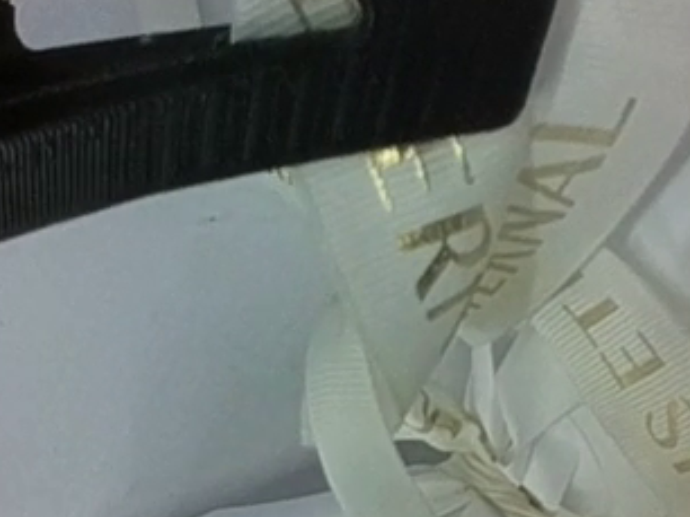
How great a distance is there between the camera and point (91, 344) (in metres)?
0.259

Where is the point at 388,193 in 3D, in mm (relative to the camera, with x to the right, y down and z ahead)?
(4, -6, 76)

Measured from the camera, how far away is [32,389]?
0.877 ft

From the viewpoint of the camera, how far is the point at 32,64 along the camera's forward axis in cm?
8.3

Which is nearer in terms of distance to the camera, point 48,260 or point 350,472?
point 350,472

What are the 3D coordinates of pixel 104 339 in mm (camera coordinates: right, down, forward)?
(-82, 27, 256)

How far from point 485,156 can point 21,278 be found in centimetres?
25.2

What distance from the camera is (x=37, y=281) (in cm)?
28.1

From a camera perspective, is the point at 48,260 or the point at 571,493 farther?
the point at 48,260

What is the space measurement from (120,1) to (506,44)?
0.285 m

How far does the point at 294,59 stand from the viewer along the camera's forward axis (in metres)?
0.059

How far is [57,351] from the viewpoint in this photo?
0.266m

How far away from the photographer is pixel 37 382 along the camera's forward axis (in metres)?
0.267

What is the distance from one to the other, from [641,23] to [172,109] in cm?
4.3

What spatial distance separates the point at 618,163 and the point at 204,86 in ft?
0.149

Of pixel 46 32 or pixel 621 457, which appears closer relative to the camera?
pixel 621 457

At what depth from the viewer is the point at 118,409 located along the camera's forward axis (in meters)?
0.245

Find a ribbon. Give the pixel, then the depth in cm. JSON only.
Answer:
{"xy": [580, 294], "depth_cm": 10.6}
